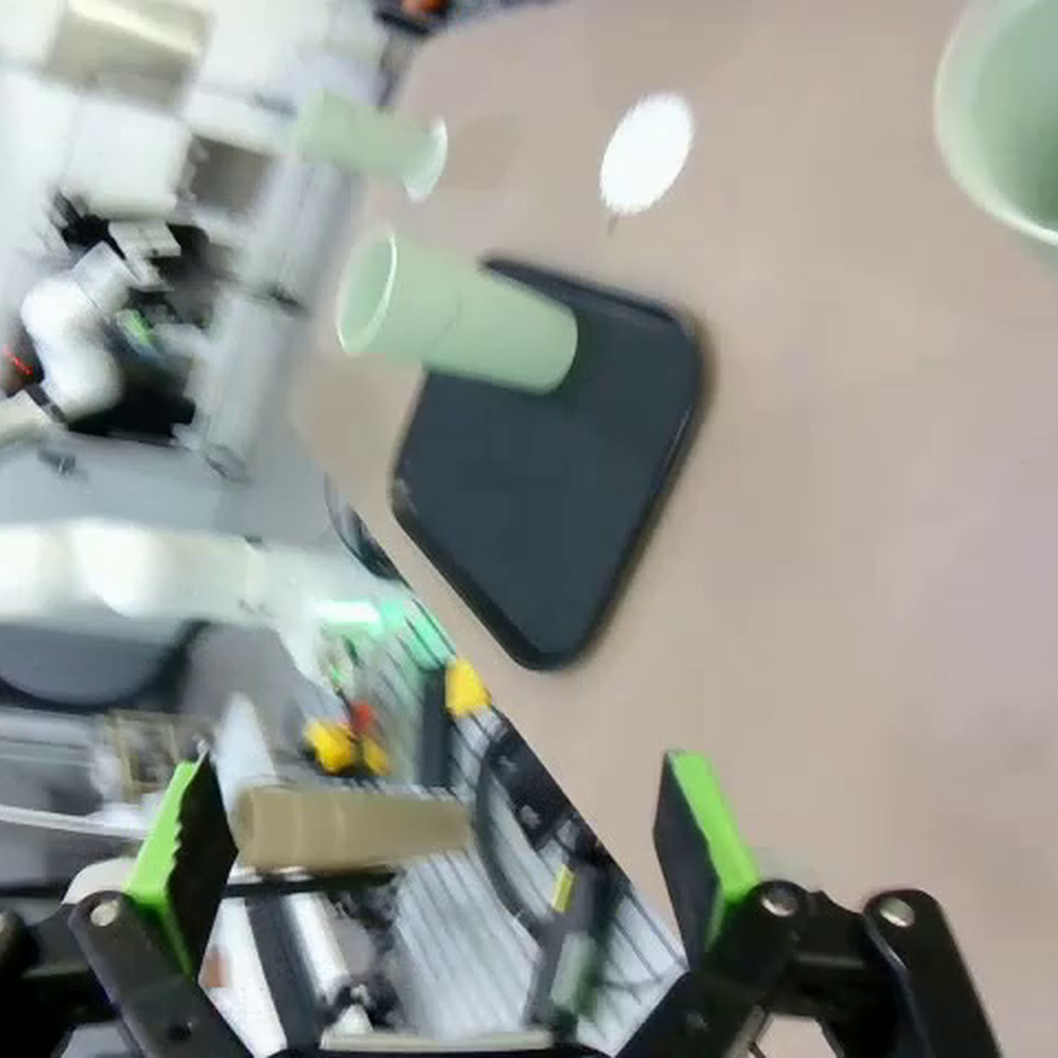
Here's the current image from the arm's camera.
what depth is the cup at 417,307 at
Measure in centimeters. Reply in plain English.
The cup at 417,307 has a depth from the camera of 49.1 cm.
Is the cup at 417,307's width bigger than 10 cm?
no
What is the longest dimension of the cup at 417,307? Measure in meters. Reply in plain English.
The longest measurement of the cup at 417,307 is around 0.174 m.
